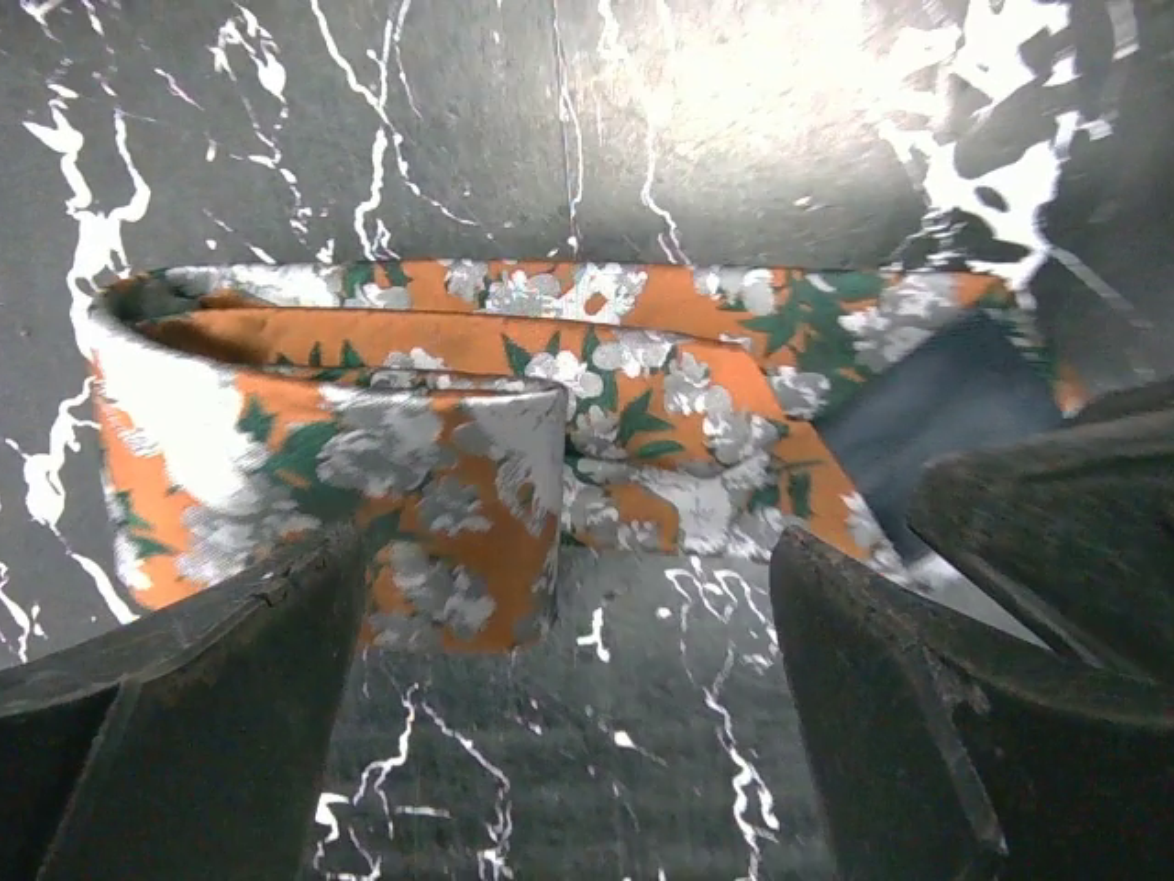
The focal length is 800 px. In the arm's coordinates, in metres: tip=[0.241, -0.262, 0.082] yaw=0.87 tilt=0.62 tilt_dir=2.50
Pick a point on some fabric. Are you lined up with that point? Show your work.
Fabric: pixel (512, 408)
Going straight down, the gripper lands at: (569, 502)
Error right in the picture ≈ -0.011 m
Error up in the picture ≈ 0.024 m
Picture right, in the arm's axes = (cos(yaw), sin(yaw)) = (cos(0.87), sin(0.87)) = (0.645, 0.764)
Picture up, in the arm's axes = (-sin(yaw), cos(yaw)) = (-0.764, 0.645)
Move = error right · picture right + error up · picture up = -0.011 · (0.645, 0.764) + 0.024 · (-0.764, 0.645) = (-0.025, 0.007) m
Goal = tip + move = (0.241, -0.262) + (-0.025, 0.007) = (0.216, -0.255) m
Length of the move = √((-0.025)² + 0.007²) = 0.026 m
Lined up (within 0.02 m)? 0.026 ≥ 0.02, so no
